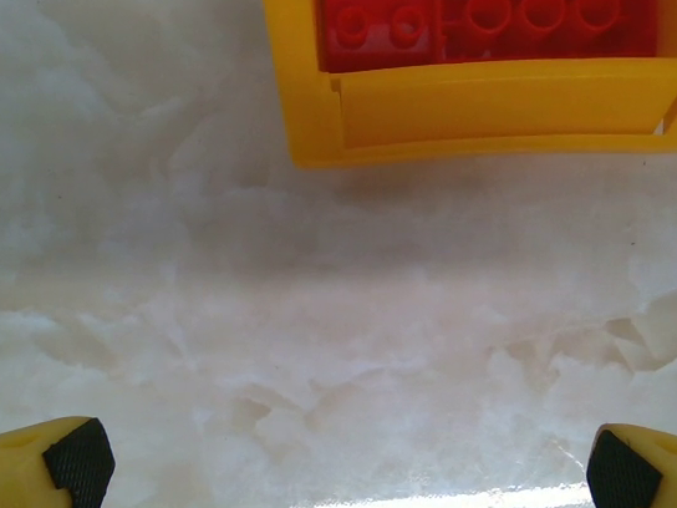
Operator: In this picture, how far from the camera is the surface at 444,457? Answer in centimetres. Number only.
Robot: 17.1
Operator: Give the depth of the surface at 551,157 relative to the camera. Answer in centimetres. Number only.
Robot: 16.9
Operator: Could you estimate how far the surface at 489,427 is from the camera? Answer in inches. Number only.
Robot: 6.7
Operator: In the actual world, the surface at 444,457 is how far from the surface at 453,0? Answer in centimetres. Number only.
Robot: 14.9
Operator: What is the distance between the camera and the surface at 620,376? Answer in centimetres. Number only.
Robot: 17.1
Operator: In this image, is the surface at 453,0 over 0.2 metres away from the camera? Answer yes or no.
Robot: No
